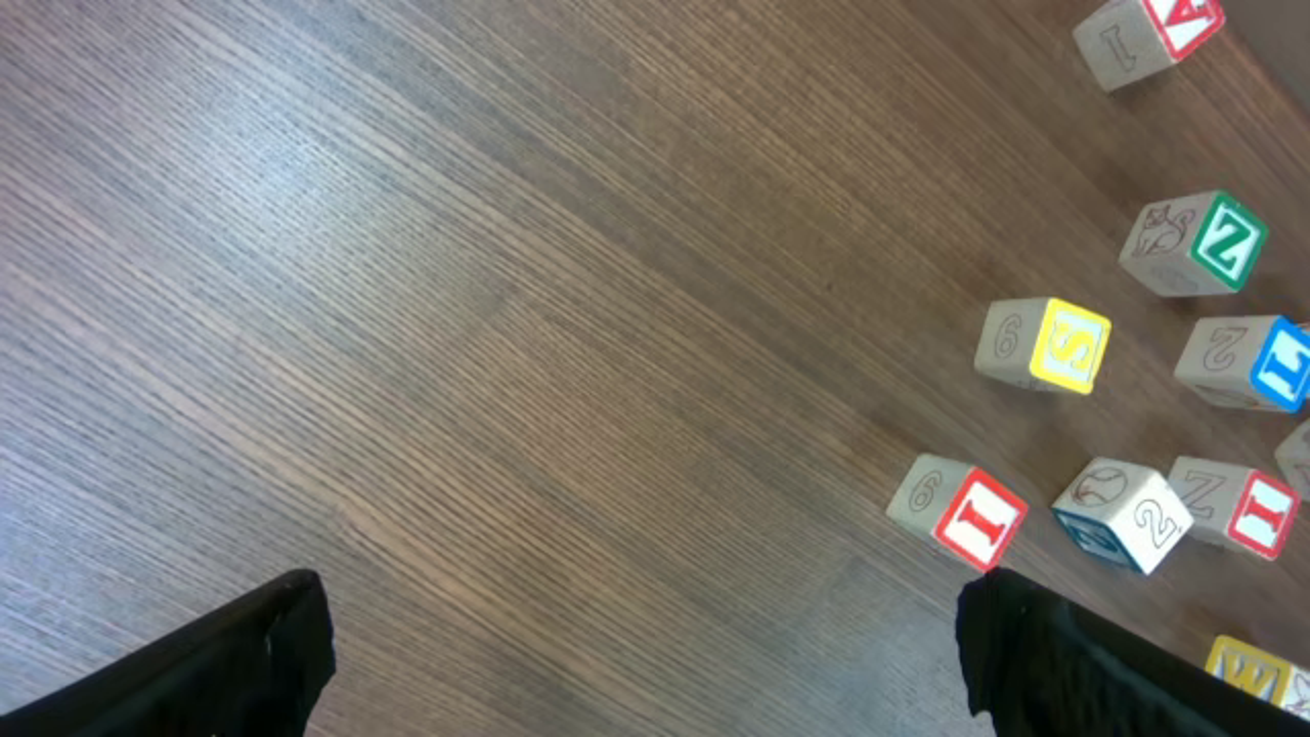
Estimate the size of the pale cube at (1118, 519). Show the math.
Actual span ≈ 4.2 cm
Opposite edges: (1090, 552), (1159, 474)
Span in the image = √((1159 - 1090)² + (552 - 474)²) = 104 px
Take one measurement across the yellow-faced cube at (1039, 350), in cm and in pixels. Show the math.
Actual span ≈ 3.3 cm
Opposite edges: (1028, 387), (1057, 299)
Span in the image = √((1057 - 1028)² + (387 - 299)²) = 93 px
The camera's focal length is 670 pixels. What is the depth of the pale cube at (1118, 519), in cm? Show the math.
Distance = focal length × actual span / span in the image = 670 × 4.2 / 104 = 27.1 cm
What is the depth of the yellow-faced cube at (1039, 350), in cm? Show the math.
Distance = focal length × actual span / span in the image = 670 × 3.3 / 93 = 23.8 cm
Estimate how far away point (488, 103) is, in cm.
22.4
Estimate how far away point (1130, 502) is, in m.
0.253
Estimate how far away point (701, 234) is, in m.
0.242
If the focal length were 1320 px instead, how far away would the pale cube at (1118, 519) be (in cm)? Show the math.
Distance = focal length × actual span / span in the image = 1320 × 4.2 / 104 = 53.3 cm
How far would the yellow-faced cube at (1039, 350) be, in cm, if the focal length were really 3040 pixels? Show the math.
Distance = focal length × actual span / span in the image = 3040 × 3.3 / 93 = 107.9 cm
